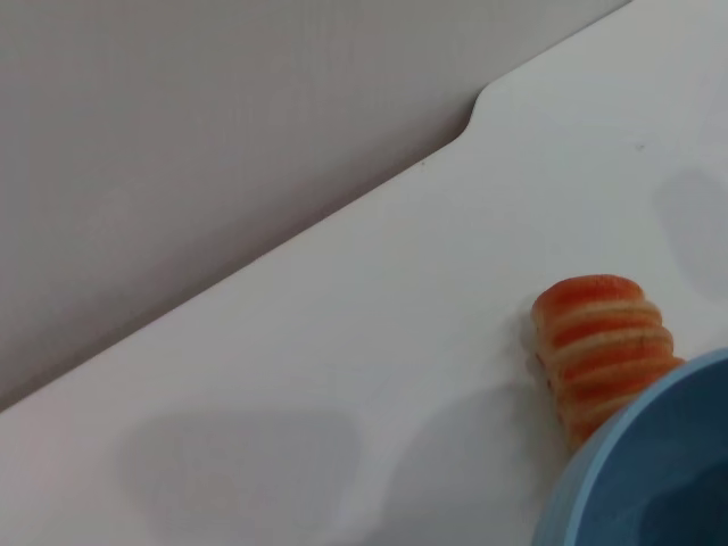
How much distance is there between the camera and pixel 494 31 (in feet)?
1.390

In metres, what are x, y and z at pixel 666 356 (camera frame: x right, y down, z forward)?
(0.135, 0.035, 0.304)

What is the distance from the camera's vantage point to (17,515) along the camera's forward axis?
0.949 ft

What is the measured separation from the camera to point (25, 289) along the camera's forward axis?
312 mm

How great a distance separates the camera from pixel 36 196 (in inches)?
11.09

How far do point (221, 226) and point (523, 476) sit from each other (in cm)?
19.8

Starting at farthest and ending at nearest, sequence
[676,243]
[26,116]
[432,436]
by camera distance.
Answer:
[676,243] > [432,436] > [26,116]

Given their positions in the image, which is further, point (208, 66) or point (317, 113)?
point (317, 113)

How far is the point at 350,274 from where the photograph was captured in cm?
36.8

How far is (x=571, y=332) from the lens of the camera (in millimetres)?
315

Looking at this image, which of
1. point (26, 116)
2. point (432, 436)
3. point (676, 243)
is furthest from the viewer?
point (676, 243)

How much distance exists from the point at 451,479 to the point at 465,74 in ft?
0.830

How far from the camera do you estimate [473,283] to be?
36.8cm

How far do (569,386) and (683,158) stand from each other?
20.0 cm

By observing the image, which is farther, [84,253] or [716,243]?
[716,243]

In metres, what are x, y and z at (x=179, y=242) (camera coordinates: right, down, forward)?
(-0.092, -0.017, 0.360)

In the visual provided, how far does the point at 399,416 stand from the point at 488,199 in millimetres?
148

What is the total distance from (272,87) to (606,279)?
0.182 m

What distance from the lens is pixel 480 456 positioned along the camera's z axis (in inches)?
12.33

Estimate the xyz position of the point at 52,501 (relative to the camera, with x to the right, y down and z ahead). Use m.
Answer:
(-0.127, 0.094, 0.293)

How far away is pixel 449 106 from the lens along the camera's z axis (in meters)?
0.448

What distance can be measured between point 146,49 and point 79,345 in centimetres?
16.4
